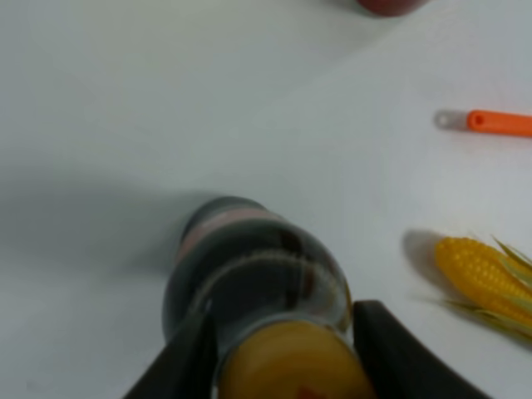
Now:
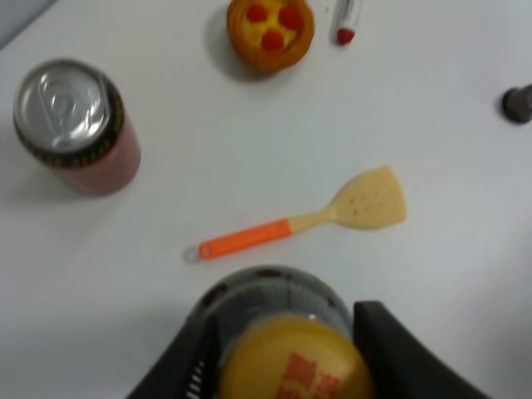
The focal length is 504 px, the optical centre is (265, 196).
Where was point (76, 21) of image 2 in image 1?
out of view
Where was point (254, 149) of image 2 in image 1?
out of view
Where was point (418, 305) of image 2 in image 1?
out of view
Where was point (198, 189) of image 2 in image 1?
out of view
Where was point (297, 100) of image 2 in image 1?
out of view
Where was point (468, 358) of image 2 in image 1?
out of view
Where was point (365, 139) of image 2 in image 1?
out of view
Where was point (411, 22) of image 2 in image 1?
out of view
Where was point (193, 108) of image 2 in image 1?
out of view
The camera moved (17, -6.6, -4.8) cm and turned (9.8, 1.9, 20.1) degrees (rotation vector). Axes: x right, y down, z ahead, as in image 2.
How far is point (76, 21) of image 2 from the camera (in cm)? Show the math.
Match in image 1: out of view, so can't triangulate
Depth by eye ≈ 34.7 cm
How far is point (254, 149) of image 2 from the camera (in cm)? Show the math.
Match in image 1: out of view, so can't triangulate
Depth by eye ≈ 34.7 cm
